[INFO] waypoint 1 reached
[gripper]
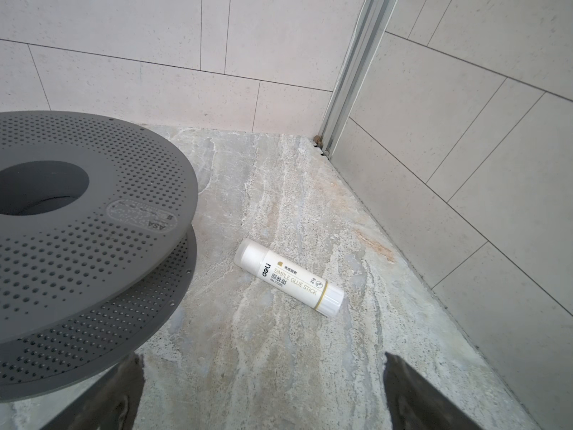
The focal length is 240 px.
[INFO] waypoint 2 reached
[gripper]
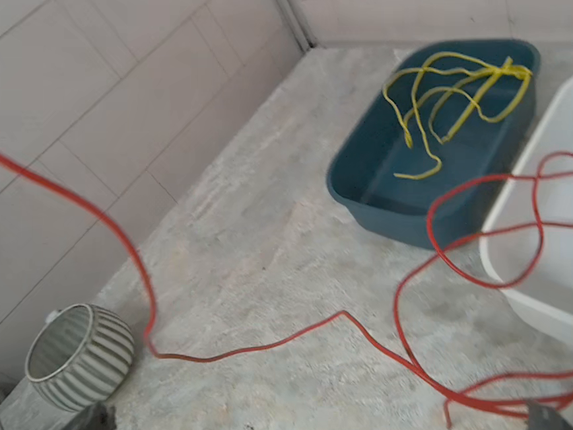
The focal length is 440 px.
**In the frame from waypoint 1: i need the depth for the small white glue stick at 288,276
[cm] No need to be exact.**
20 cm

